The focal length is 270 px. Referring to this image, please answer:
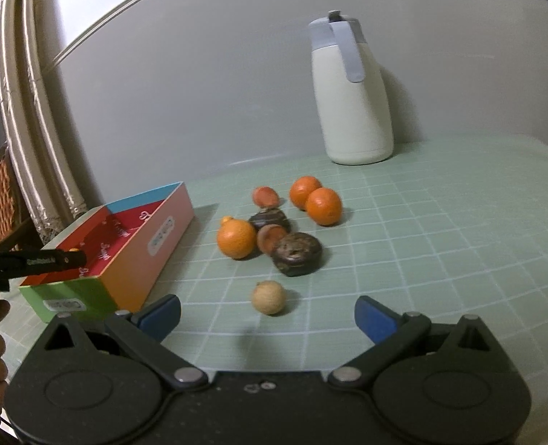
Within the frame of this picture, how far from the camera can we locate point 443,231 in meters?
0.221

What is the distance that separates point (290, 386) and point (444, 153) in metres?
0.494

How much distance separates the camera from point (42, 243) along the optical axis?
2.140ft

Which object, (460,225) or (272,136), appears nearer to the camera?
(460,225)

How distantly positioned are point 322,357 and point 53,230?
88.4 centimetres

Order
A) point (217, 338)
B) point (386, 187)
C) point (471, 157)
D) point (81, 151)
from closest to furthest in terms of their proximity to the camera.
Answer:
1. point (217, 338)
2. point (386, 187)
3. point (471, 157)
4. point (81, 151)

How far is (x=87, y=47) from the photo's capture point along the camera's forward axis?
517 mm

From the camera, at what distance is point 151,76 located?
547 mm

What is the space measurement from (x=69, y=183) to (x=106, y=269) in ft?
2.346

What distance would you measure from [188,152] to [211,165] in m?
0.070

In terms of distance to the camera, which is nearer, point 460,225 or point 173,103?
point 460,225

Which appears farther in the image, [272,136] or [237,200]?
[272,136]

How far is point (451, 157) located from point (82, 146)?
96.6cm

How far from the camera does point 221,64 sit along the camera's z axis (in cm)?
51.3

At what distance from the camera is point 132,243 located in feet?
0.766

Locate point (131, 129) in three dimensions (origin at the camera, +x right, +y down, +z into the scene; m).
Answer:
(-0.381, -0.255, 0.624)

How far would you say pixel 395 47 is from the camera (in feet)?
1.401

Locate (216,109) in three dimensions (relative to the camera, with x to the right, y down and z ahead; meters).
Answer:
(-0.130, -0.258, 0.566)

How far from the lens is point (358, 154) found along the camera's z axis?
42.5 centimetres

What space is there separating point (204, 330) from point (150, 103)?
608 millimetres

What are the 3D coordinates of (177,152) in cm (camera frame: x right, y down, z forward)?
(-24.0, -17.7, 63.2)

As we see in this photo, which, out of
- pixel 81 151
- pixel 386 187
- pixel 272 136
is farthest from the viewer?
pixel 81 151

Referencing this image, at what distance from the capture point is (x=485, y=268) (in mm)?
163
